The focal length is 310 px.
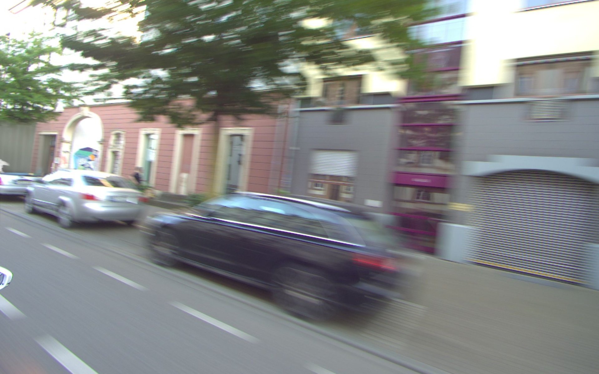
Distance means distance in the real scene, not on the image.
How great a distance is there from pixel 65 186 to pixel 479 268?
1128 cm

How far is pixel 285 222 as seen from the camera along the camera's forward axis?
540 cm

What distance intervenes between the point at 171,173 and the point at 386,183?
11154 mm

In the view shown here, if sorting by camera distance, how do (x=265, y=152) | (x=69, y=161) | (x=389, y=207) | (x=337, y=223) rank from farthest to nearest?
(x=69, y=161) > (x=265, y=152) > (x=389, y=207) > (x=337, y=223)

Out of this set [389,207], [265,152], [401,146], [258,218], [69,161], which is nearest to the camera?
[258,218]

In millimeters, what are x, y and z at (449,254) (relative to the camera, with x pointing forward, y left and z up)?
(9039, -4369, -1663)

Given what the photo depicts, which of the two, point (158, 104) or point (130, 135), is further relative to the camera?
point (130, 135)

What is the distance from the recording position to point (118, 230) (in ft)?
26.4

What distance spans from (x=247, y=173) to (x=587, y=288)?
1141 centimetres

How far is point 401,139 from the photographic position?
11708mm

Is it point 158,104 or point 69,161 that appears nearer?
point 158,104

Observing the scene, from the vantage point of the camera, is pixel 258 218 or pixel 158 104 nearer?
pixel 258 218

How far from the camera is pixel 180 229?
5.14 m

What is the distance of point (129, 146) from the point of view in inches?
715

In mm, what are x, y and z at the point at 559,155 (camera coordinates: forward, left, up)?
(7955, -6695, 991)

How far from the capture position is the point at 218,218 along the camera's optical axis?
207 inches

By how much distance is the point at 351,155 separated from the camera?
1100cm

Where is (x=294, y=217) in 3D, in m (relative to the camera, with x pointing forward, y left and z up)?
(4.23, 0.10, -0.29)

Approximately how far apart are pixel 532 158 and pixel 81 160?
28.1 m

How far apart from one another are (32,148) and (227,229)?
2985 centimetres

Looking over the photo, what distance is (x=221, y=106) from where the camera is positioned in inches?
283

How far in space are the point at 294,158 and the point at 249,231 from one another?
310 inches

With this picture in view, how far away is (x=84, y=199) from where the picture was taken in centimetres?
719
